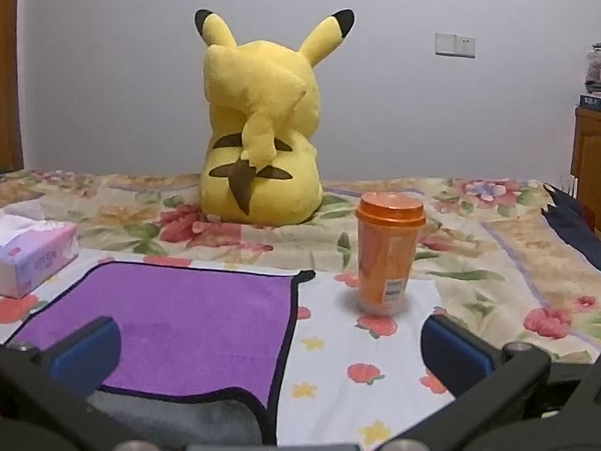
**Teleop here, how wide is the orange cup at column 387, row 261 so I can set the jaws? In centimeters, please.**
6.6

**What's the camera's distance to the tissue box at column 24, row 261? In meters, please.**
0.520

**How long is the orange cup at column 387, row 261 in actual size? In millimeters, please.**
146

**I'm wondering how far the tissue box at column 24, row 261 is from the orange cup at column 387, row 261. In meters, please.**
0.448

